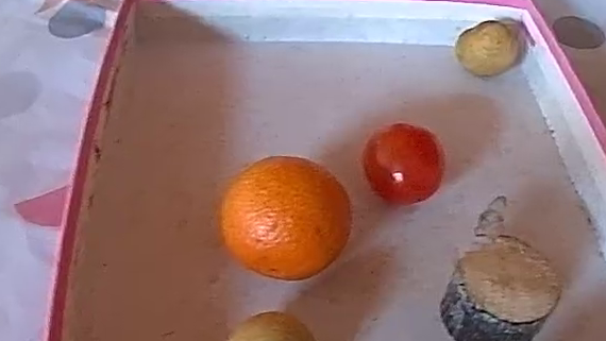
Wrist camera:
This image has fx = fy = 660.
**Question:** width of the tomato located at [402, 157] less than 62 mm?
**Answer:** Yes.

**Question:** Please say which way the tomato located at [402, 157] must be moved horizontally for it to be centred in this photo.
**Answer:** left

